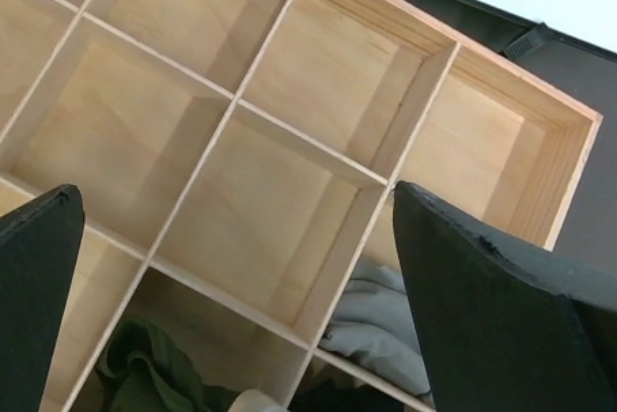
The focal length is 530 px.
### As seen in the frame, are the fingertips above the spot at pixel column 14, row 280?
yes

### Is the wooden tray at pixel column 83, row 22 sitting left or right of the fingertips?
left

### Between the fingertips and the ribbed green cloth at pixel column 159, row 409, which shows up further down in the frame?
the ribbed green cloth at pixel column 159, row 409

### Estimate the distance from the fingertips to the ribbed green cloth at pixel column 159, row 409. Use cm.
roughly 20.4 cm

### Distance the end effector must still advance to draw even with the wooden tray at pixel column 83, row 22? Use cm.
roughly 18.5 cm

